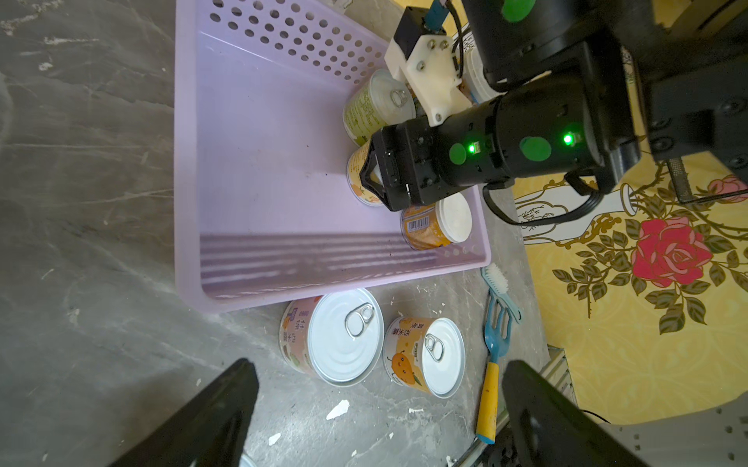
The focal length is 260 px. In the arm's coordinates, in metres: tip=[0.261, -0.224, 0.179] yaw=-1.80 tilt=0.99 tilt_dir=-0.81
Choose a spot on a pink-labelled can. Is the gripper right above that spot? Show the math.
Pink-labelled can: pixel (331, 336)
Spot straight below the gripper: (246, 341)
Gap right in the picture ≈ 0.048 m
Gap up in the picture ≈ 0.004 m
Picture right, in the arm's axes = (cos(yaw), sin(yaw)) = (cos(-1.80), sin(-1.80)) = (-0.227, -0.974)
Picture up, in the arm's axes = (-sin(yaw), cos(yaw)) = (0.974, -0.227)
Move = gap right × picture right + gap up × picture up = 0.048 × (-0.227, -0.974) + 0.004 × (0.974, -0.227) = (-0.007, -0.048) m
New position = tip + move = (0.261, -0.224) + (-0.007, -0.048) = (0.254, -0.272) m
Length of the move = √((-0.007)² + (-0.048)²) = 0.049 m
Lined up (within 0.02 m)? 0.049 ≥ 0.02, so no
